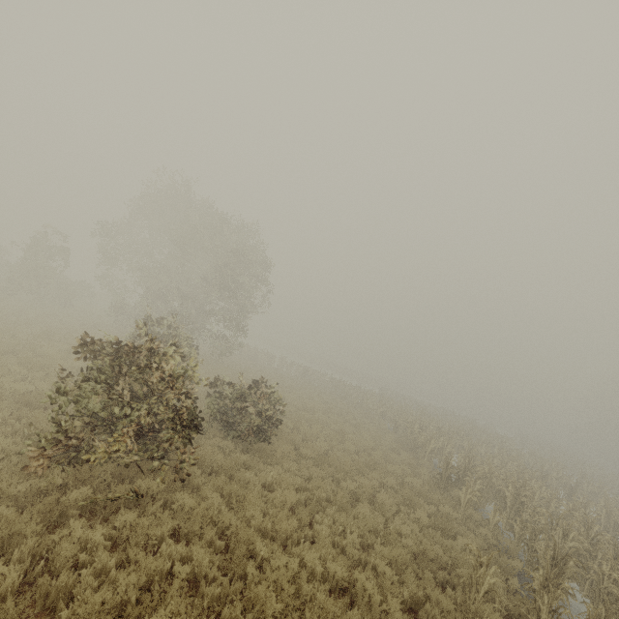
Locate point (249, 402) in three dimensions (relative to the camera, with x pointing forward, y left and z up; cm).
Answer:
(1132, 221, -341)

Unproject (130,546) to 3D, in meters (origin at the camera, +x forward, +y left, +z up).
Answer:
(5.59, 3.24, -4.29)

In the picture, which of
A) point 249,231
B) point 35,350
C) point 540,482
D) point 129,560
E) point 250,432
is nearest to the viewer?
point 129,560

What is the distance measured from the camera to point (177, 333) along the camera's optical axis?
13.6 meters

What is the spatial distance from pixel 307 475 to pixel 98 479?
6164mm

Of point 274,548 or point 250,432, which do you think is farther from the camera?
point 250,432

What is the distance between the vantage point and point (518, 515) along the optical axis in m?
12.2

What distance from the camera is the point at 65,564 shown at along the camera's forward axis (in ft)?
15.6

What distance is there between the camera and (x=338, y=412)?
2277 cm

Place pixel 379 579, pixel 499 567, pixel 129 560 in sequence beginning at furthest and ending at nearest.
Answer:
pixel 499 567 → pixel 379 579 → pixel 129 560

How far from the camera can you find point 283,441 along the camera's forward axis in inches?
483

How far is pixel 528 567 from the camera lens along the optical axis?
376 inches

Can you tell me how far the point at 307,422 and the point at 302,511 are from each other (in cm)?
904

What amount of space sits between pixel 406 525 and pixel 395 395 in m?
32.6

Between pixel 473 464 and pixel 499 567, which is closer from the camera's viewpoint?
pixel 499 567

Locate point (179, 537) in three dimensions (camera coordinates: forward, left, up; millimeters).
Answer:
(6375, 2679, -4692)

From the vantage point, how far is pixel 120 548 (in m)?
5.53

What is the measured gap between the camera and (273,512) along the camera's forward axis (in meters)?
7.55

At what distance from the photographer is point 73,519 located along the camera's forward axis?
17.3 ft

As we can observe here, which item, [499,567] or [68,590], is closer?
[68,590]

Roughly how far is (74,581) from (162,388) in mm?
3122

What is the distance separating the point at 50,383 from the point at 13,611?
899 cm
